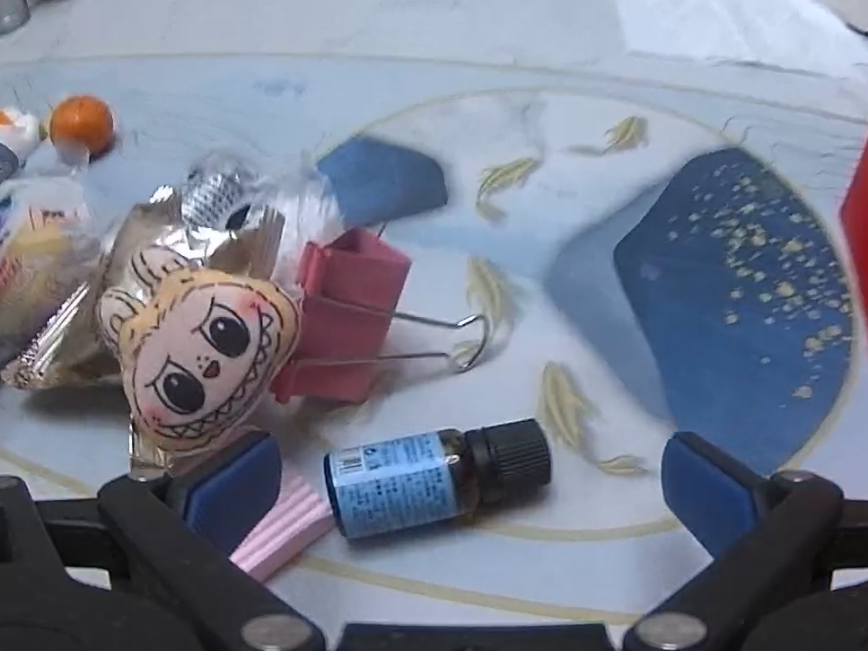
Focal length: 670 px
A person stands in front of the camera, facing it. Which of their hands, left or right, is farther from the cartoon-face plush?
left
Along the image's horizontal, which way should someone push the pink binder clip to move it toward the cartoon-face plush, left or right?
left
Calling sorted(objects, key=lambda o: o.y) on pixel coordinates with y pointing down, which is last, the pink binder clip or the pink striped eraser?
the pink striped eraser
